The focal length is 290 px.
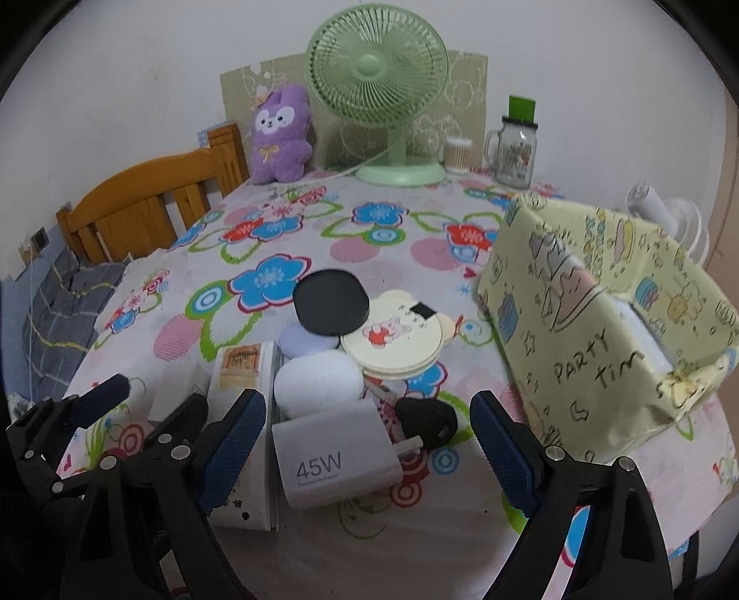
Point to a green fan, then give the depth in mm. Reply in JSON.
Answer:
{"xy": [379, 83], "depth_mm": 301}

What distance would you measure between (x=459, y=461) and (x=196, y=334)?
0.742 feet

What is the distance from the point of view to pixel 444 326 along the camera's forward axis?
0.656 ft

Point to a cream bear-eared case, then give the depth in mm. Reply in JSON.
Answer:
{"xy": [393, 337], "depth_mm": 195}

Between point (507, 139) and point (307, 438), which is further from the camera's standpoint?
point (507, 139)

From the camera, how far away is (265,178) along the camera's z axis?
0.51 meters

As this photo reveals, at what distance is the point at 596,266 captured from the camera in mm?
183

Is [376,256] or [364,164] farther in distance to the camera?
[364,164]

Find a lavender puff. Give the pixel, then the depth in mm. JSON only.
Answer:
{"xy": [300, 342], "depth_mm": 194}

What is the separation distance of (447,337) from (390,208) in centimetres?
24.7

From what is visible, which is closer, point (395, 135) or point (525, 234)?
point (525, 234)

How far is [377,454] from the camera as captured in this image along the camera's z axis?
0.396 feet

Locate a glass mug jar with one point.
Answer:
(515, 153)

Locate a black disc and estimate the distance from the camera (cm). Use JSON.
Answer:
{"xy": [330, 303], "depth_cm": 21.4}

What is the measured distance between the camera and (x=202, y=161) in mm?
531

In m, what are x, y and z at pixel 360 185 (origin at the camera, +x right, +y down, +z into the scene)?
(-0.012, -0.228, 0.459)

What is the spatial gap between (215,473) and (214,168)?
0.70 meters

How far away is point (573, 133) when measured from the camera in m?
0.44

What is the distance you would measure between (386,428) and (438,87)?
43.0 centimetres

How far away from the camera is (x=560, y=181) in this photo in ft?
1.77

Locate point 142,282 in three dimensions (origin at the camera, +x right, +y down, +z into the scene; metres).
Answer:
(-0.298, -0.044, 0.290)

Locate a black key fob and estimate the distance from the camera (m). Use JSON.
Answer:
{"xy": [427, 423], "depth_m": 0.152}

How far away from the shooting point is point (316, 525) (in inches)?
4.55
